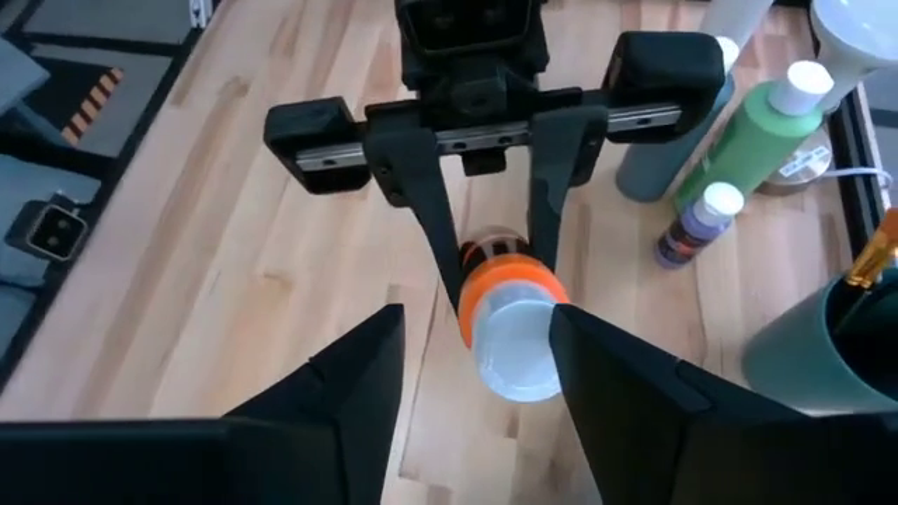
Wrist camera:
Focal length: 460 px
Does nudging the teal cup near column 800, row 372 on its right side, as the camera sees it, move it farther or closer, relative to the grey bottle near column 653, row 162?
Closer.

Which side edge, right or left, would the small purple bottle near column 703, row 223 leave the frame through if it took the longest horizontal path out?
Left.

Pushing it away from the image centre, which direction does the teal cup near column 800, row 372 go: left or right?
Right.

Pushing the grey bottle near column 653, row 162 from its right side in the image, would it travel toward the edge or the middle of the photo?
The middle.

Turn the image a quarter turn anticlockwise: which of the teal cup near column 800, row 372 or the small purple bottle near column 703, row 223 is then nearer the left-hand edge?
The small purple bottle.

